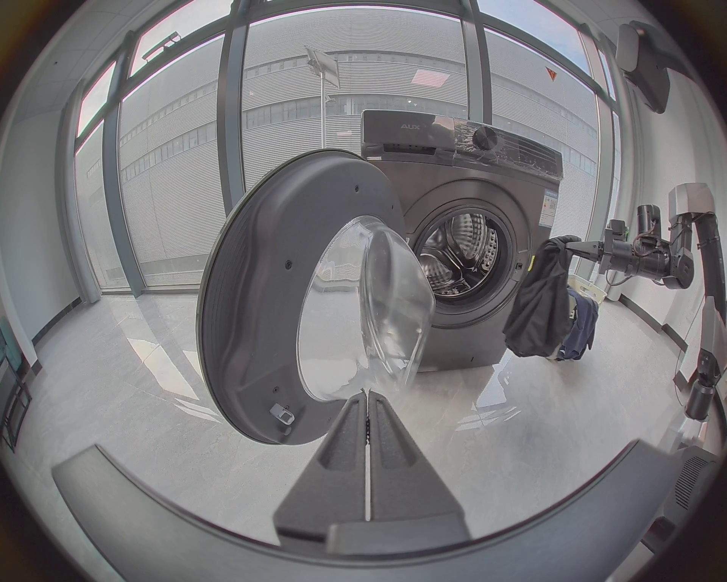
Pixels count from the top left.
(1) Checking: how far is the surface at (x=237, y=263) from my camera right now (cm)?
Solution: Its depth is about 13.1 cm.
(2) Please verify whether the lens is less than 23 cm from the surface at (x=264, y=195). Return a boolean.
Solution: true
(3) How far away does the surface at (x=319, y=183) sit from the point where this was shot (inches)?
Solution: The depth is 6.4 in.
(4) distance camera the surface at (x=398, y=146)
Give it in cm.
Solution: Close to 37.6 cm.
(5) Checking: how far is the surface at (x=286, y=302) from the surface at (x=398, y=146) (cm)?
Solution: Approximately 42.2 cm.
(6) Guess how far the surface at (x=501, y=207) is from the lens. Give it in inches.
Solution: About 17.2 in from the camera.
